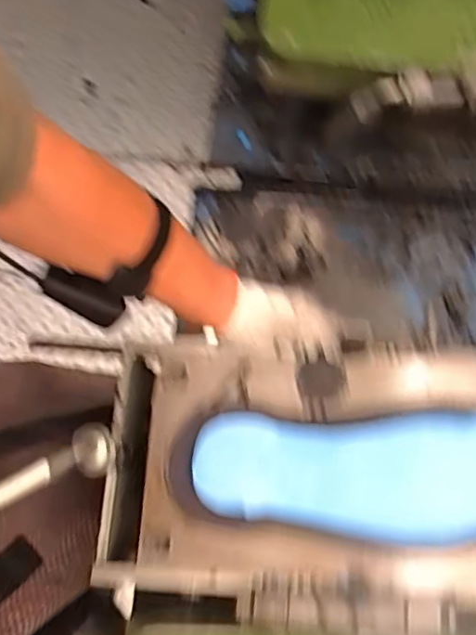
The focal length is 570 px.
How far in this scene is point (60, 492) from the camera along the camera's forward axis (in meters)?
0.62

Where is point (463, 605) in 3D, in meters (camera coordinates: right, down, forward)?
(0.169, 0.216, 0.402)

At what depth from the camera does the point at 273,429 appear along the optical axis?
0.43 meters

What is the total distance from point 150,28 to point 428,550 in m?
1.63

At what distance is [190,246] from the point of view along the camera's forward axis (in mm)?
486

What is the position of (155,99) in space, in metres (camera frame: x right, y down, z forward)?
(-0.209, -0.572, 1.573)

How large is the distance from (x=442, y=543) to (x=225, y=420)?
185 mm

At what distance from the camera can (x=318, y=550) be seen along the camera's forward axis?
16.54 inches

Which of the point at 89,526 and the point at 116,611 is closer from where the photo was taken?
the point at 89,526

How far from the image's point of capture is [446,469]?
0.41m

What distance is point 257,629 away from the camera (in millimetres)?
413

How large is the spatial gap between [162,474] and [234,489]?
6.2cm

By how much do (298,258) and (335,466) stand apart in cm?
30.3

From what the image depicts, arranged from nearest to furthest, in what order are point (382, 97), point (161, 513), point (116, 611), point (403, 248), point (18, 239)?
point (18, 239) < point (161, 513) < point (382, 97) < point (403, 248) < point (116, 611)

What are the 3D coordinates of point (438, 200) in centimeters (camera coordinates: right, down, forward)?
(24.0, -13.8, 66.4)

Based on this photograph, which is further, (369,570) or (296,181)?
(296,181)

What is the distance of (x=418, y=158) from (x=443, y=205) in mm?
63

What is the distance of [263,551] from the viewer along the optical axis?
0.43 meters

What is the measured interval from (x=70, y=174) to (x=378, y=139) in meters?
0.42

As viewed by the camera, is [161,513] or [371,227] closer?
[161,513]

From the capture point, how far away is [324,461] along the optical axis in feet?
1.38

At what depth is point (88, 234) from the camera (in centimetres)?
38.8

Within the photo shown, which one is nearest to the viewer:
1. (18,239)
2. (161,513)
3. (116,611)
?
(18,239)
